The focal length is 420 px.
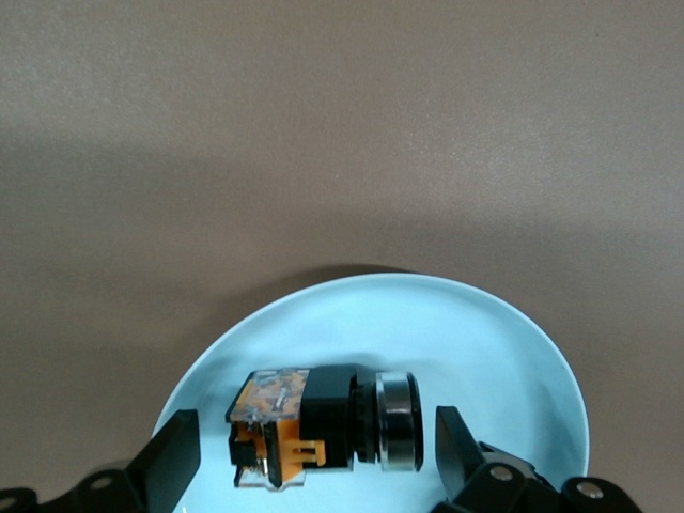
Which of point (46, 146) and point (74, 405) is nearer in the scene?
point (46, 146)

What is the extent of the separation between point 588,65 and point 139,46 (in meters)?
0.169

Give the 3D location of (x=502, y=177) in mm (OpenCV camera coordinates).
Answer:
(64, -34, 168)

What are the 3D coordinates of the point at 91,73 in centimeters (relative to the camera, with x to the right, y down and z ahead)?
(-8.8, -6.6, 14.3)

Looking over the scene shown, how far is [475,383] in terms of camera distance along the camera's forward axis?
0.600 ft

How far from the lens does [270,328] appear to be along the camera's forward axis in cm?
16.4

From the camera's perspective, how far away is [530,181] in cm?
17.0

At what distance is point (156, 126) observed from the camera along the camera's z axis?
0.149 m

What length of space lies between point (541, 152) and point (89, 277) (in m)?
0.185

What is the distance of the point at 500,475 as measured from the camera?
4.06 inches

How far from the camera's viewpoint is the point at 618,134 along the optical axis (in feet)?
0.558

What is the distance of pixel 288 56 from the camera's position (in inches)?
5.87

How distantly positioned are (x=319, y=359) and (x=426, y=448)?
6.8 centimetres

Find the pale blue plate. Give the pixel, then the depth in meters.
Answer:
[481,342], 0.178 meters

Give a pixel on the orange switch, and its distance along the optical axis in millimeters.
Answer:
[322, 429], 139 millimeters

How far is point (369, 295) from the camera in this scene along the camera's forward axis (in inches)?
6.56

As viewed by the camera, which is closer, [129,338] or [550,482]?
[129,338]

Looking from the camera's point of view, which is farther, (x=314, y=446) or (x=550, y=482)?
(x=550, y=482)

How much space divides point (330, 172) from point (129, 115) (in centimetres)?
7.5
